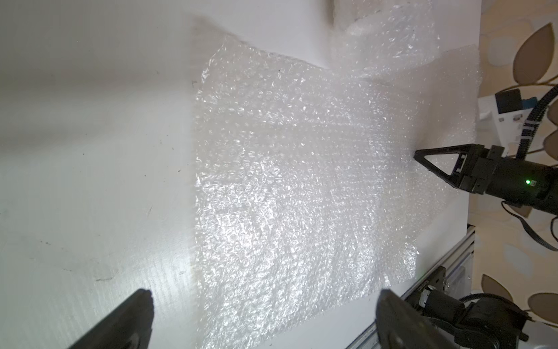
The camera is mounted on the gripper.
point column 116, row 9 camera range = 0.15 metres
point column 7, row 51 camera range = 0.13 metres
point column 476, row 47 z distance from camera = 0.52 metres
depth at point column 340, row 179 = 0.31 metres
point column 95, row 151 camera distance = 0.16 metres
line length point column 176, row 96 to point column 313, row 326 = 0.32 metres
measured depth of point column 176, row 96 = 0.18 metres
point column 313, row 326 distance from lens = 0.32 metres
